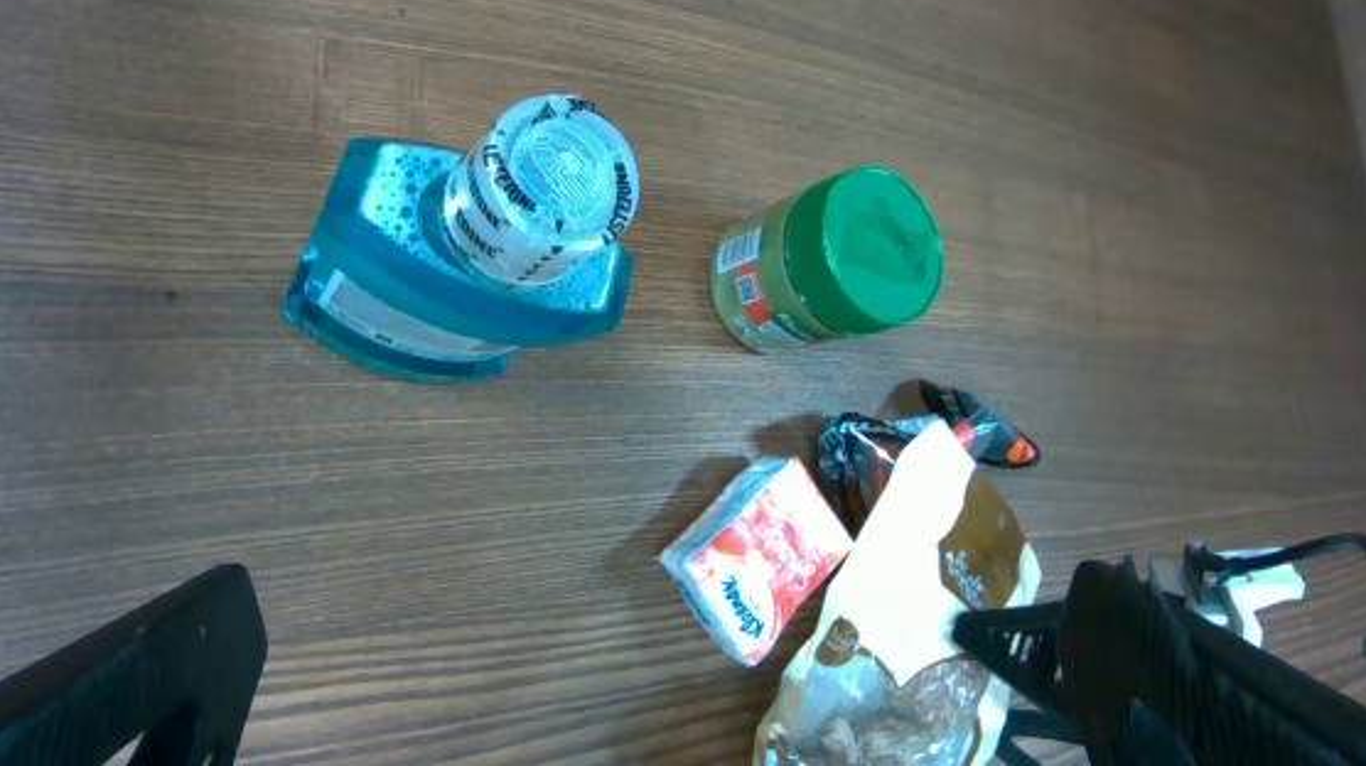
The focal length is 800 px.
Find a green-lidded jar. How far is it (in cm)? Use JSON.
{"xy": [829, 263], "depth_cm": 30.2}
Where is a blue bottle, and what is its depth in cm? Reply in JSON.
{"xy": [463, 266], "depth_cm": 17.1}
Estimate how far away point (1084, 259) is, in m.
0.525
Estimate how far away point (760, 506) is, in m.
0.329
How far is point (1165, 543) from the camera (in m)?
0.515
